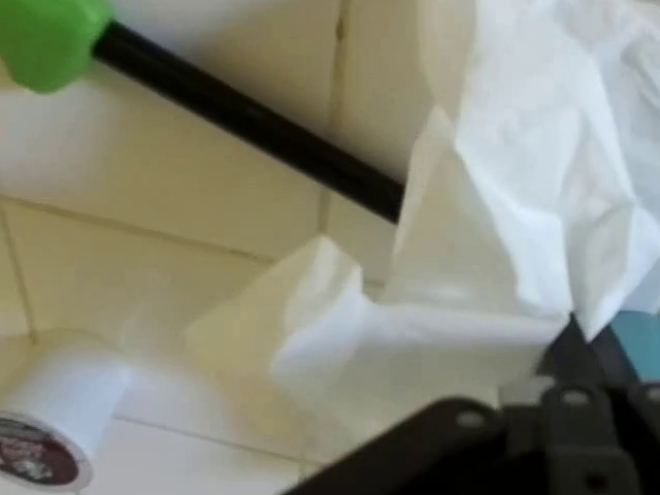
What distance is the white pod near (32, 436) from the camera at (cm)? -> Its depth is about 26.9cm.
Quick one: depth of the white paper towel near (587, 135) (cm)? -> Looks like 16.5cm.
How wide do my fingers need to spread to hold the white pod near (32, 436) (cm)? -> Maybe 4.0cm.
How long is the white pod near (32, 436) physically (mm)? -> I'd put the white pod near (32, 436) at 60mm.
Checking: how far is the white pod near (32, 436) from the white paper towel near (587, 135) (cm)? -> Best guess: 22.3cm.
